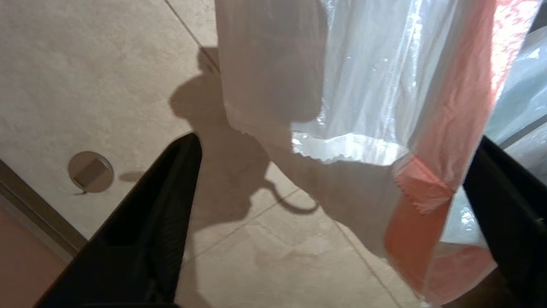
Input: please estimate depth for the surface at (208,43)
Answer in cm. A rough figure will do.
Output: About 41 centimetres.
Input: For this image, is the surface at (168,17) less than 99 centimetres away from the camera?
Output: Yep.
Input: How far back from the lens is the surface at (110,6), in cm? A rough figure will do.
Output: About 40 centimetres.
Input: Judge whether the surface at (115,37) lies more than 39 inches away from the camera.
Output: Nope.
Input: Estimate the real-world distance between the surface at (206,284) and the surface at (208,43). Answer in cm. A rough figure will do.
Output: About 35 centimetres.
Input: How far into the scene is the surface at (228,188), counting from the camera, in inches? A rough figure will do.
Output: About 19 inches.
